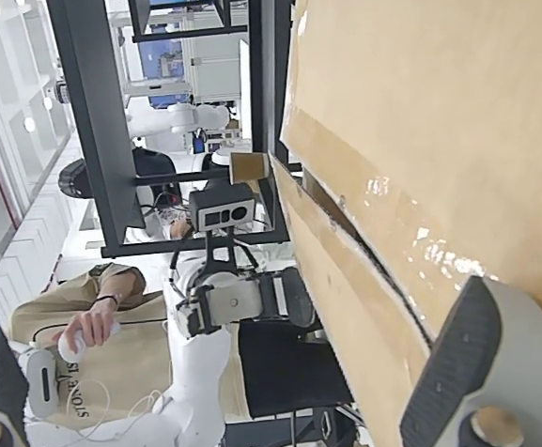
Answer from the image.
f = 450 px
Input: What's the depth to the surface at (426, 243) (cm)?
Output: 14.5 cm
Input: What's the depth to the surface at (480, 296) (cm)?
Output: 9.5 cm
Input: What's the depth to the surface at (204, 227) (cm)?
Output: 47.2 cm
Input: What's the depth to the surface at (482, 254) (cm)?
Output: 11.6 cm
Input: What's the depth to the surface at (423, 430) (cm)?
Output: 8.6 cm
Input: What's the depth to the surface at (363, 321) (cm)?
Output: 21.0 cm
